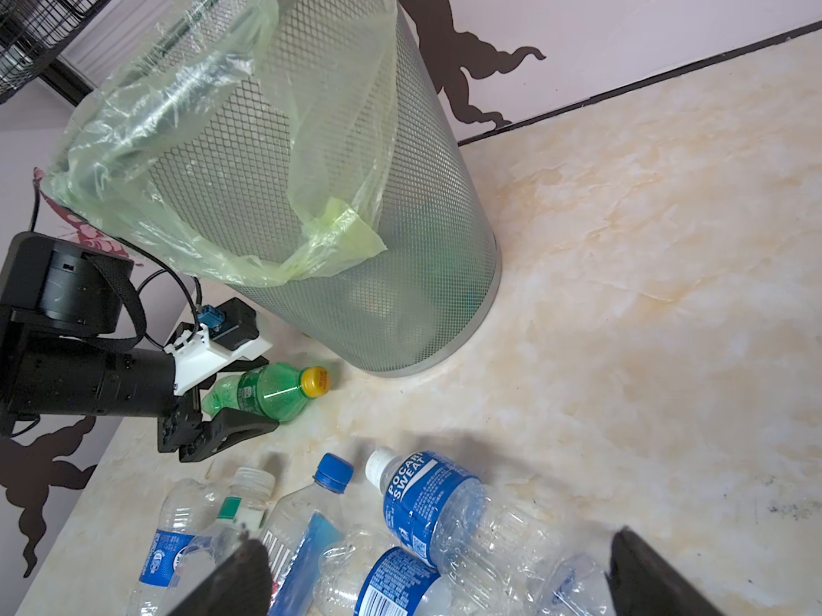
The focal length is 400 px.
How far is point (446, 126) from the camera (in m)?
0.31
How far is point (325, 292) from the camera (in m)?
0.29
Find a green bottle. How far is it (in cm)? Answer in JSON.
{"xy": [272, 392], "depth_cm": 41.8}
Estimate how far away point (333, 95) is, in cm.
19.8
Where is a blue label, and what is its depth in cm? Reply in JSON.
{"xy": [397, 583], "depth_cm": 26.0}
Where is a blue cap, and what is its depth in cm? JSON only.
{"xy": [334, 470], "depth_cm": 34.6}
